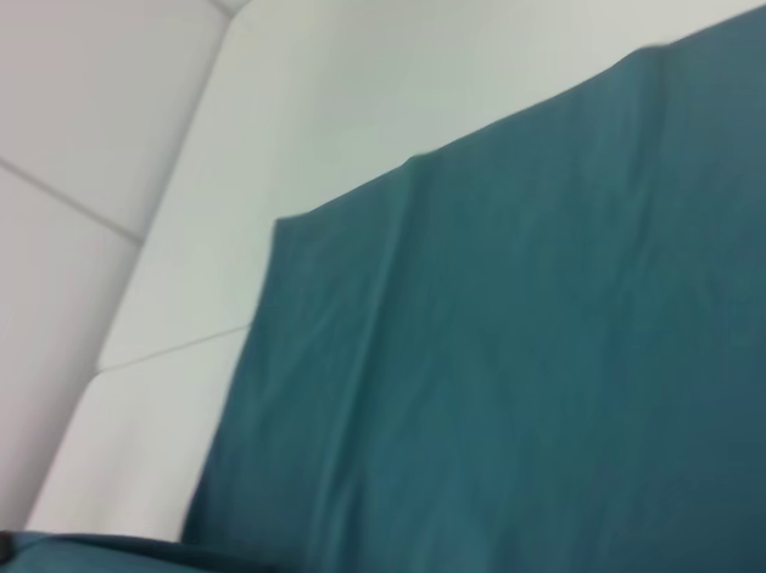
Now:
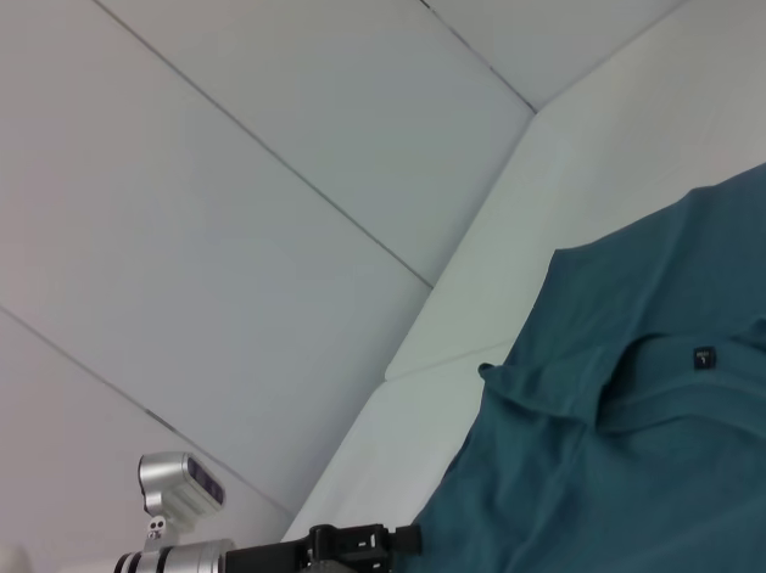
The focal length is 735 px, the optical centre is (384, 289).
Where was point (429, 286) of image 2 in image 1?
[138, 242]
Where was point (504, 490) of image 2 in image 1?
[257, 538]
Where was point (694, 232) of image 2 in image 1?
[420, 213]
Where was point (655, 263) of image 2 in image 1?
[385, 248]
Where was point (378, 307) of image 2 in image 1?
[78, 278]
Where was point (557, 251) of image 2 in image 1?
[277, 220]
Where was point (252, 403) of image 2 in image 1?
out of view
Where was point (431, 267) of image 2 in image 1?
[139, 215]
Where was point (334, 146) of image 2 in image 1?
out of view
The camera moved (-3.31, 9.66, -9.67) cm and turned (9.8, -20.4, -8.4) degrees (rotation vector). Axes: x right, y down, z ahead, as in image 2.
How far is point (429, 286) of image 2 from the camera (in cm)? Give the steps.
In image 1: (138, 242)
Lens distortion: small
With the camera's turn undone = (138, 242) rotated by (-9.8, 20.4, 8.4) degrees = (408, 353)
Shift in y = 353 − 286 = 67 px
Pixels from centre = 353 − 289 = 64 px
Depth = (focal length × move down − pixels from centre × move ahead) / shift = (735 × 9.66 − 64 × (-9.67)) / 67 = (7100.1 − (-618.88)) / 67 = 7718.98 / 67 = 115.2 cm
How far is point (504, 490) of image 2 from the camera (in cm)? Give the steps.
In image 1: (257, 538)
Lens distortion: small
With the camera's turn undone = (257, 538) rotated by (-9.8, 20.4, 8.4) degrees = (474, 683)
Shift in y = 683 − 490 = 193 px
Pixels from centre = 683 − 289 = 394 px
Depth = (focal length × move down − pixels from centre × move ahead) / shift = (735 × 9.66 − 394 × (-9.67)) / 193 = (7100.1 − (-3809.98)) / 193 = 10910.08 / 193 = 56.5 cm
